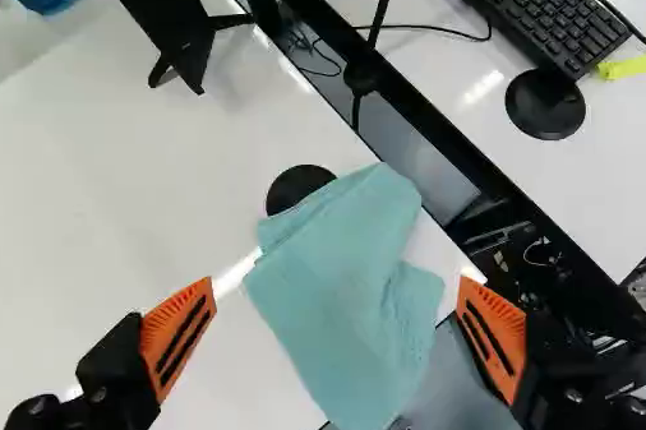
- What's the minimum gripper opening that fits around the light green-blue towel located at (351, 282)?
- 16.5 cm.
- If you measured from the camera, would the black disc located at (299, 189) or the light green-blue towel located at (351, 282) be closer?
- The light green-blue towel.
